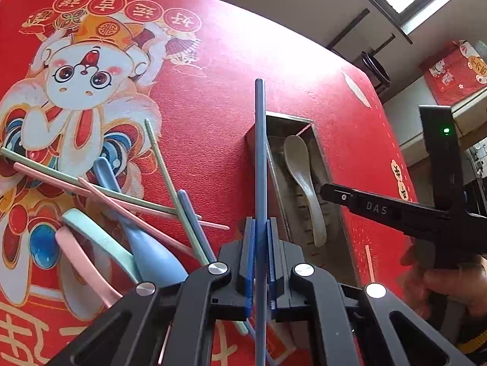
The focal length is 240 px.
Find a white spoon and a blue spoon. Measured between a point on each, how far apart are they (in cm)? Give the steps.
White spoon: pixel (296, 151), depth ≈ 30.9 cm
Blue spoon: pixel (158, 266), depth ≈ 16.0 cm
Offset in the image plane ≈ 16.1 cm
Depth offset = 30.9 − 16.0 = 14.9 cm
Straight-line distance = √(offset in the image plane² + depth offset²) = √(16.1² + 14.9²) = 21.9 cm
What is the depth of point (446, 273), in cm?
12.5
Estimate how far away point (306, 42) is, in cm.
54.8
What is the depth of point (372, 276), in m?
0.313
